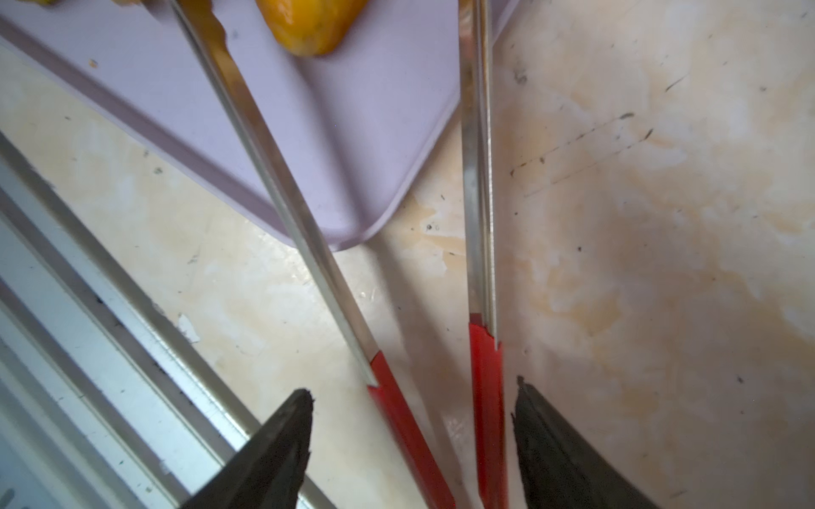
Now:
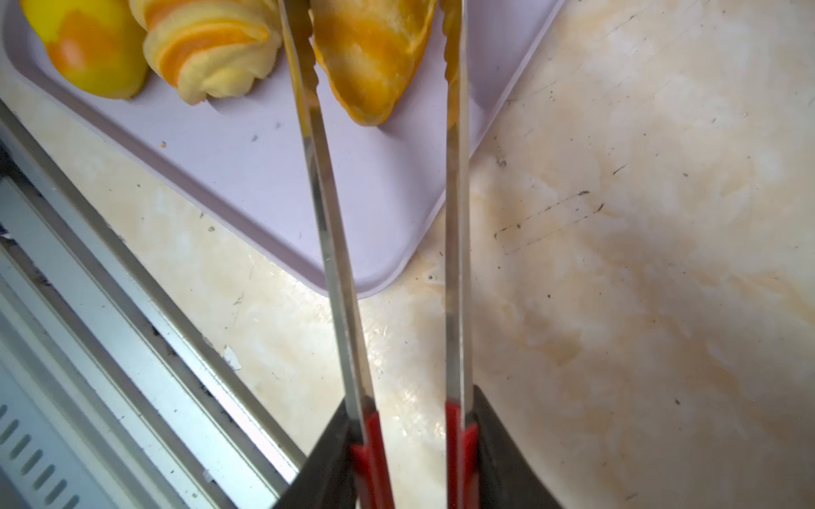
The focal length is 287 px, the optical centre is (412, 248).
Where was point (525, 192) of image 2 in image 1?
[550, 116]
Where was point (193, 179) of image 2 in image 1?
[132, 107]
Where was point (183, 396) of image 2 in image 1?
[131, 374]
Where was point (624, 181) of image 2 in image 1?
[680, 99]
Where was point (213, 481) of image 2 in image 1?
[170, 474]
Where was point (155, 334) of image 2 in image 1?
[98, 301]
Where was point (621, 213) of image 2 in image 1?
[675, 142]
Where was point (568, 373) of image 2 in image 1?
[601, 345]
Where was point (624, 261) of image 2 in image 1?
[677, 203]
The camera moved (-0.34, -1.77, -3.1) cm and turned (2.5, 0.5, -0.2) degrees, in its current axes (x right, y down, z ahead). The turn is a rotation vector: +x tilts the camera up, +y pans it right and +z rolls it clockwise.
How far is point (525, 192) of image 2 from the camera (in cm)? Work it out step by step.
In image 1: (550, 116)
Lens distortion: small
With the camera's turn undone = (550, 116) rotated by (-2.5, -0.5, 0.2) degrees = (545, 132)
Parallax in y = 132 - 192 = -60 px
Pixels from centre = 132 - 248 = -116 px
Depth = (focal length * move down - pixels from centre * move ahead) / parallax = (287 * (-1.77) - (-116) * (-3.1)) / (-60) = (-507.99 - 359.6) / (-60) = -867.59 / (-60) = 14.5 cm
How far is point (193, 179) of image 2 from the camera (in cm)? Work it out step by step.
In image 1: (132, 107)
Lens distortion: small
With the camera's turn undone = (132, 107) rotated by (-2.5, -0.5, 0.2) degrees = (133, 120)
Parallax in x = 133 - 193 = -60 px
Pixels from centre = 133 - 412 = -279 px
Depth = (focal length * move right - pixels from centre * move ahead) / parallax = (287 * (-0.34) - (-279) * (-3.1)) / (-60) = (-97.58 - 864.9) / (-60) = -962.48 / (-60) = 16.0 cm
